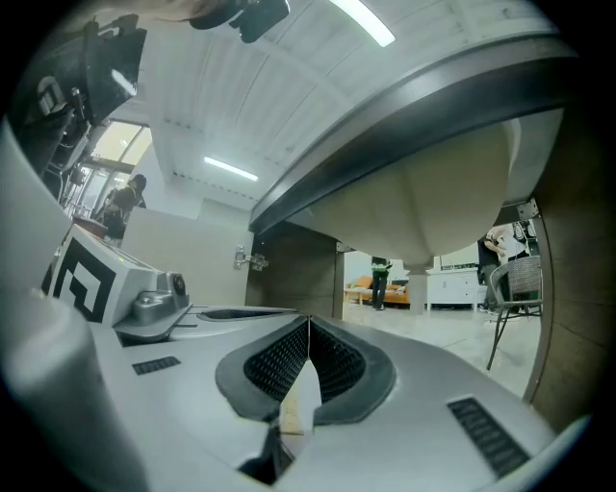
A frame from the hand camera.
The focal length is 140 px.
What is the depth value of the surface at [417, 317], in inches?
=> about 73.5 inches
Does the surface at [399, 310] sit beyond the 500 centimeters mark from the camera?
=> no
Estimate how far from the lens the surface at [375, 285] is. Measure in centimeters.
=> about 274.7 centimeters
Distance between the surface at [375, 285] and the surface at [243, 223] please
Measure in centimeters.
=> about 402.0 centimeters
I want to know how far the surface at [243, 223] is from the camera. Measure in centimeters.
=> about 427.9 centimeters
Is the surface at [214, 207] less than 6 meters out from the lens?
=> yes
